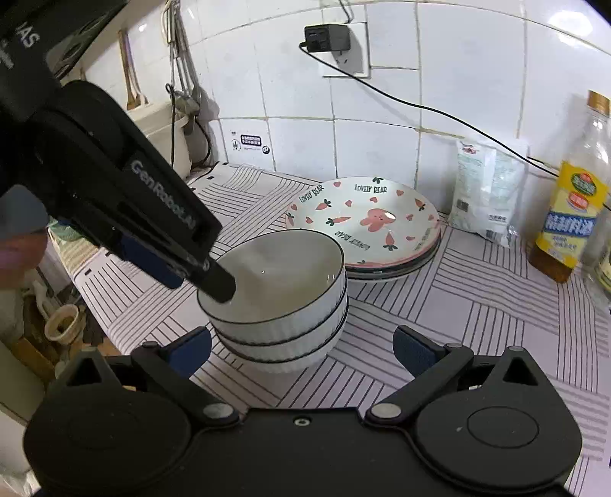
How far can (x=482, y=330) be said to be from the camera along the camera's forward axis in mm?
255

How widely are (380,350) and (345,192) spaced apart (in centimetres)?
25.4

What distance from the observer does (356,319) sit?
0.958ft

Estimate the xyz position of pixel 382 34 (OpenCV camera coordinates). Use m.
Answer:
(0.116, -0.328, 0.299)

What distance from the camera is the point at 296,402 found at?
9.07 inches

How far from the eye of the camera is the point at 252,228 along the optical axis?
445 millimetres

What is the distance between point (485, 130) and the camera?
1.005ft

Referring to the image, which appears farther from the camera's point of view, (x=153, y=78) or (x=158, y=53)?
(x=153, y=78)

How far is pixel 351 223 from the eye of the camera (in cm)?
38.4

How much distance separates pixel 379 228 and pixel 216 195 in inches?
13.31

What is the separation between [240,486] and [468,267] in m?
0.368

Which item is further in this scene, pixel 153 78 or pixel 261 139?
pixel 153 78

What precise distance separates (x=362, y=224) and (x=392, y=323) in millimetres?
151

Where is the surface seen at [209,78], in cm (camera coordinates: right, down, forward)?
(-20.9, -42.1, 52.9)

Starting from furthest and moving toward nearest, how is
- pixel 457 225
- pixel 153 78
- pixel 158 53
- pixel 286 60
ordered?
pixel 153 78
pixel 158 53
pixel 286 60
pixel 457 225

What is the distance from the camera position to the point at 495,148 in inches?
11.57

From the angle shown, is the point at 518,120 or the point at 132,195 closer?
the point at 132,195

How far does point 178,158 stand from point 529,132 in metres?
0.691

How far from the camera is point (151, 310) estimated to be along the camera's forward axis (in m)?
0.335

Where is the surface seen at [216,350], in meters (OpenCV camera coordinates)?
(-0.089, 0.091, 0.281)

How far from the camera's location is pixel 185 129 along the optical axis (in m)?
0.602

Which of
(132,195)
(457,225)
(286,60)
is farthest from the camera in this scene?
(286,60)

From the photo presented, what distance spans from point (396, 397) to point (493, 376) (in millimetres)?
31
